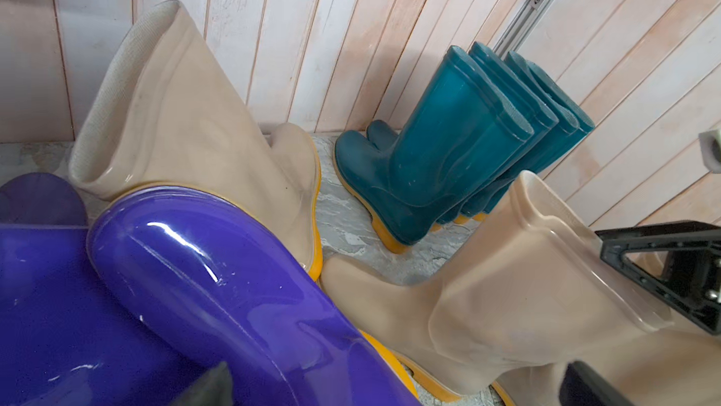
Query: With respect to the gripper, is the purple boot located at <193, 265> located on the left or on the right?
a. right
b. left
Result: b.
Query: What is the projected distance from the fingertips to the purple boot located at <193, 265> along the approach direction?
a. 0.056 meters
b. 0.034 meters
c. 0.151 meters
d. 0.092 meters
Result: d.
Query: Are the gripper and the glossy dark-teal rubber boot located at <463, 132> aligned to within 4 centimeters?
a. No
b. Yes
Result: a.
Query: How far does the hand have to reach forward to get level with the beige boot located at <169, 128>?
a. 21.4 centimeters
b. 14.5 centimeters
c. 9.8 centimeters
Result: b.
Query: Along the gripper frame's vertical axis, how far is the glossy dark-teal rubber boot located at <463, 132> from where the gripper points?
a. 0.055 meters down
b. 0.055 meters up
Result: a.
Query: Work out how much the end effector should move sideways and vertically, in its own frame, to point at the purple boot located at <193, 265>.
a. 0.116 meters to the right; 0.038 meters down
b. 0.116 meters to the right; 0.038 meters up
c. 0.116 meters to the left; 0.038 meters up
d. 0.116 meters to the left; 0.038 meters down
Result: d.
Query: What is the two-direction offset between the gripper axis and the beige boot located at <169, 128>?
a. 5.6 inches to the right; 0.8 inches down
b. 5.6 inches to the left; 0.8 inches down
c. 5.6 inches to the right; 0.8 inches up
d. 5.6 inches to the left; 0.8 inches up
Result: d.
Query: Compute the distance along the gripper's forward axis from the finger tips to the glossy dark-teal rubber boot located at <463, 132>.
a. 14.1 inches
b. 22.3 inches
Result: a.
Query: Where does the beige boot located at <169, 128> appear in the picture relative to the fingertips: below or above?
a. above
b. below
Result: a.
